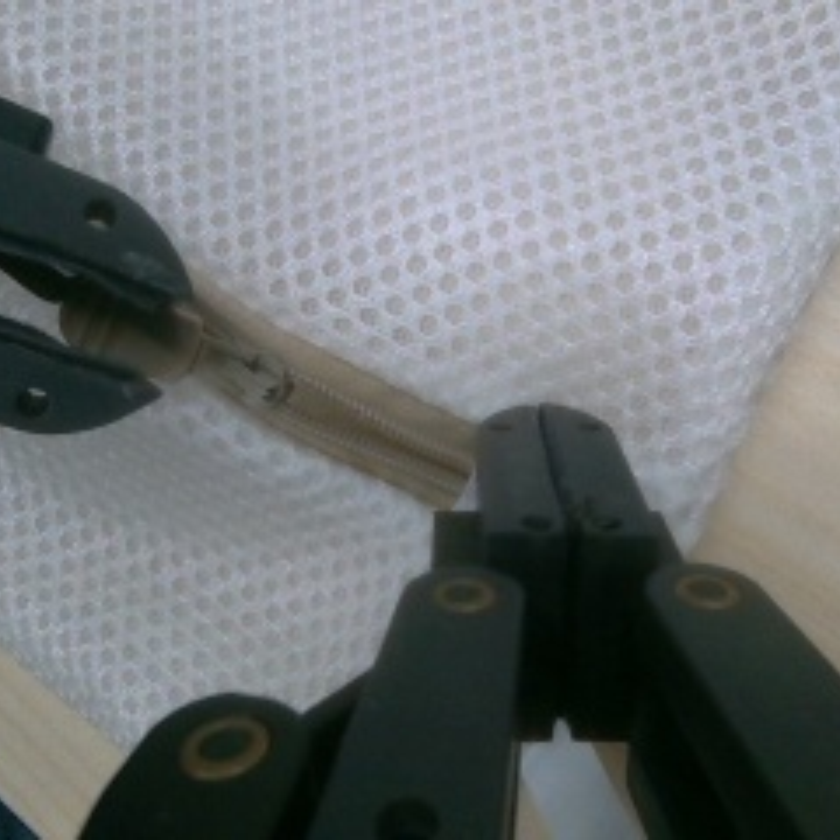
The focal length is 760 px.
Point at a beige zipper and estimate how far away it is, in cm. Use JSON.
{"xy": [295, 386], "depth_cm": 11.6}
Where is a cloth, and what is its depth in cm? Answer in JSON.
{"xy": [523, 194], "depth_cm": 11.3}
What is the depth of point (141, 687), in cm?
12.1
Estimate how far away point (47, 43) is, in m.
0.13
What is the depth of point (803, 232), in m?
0.10
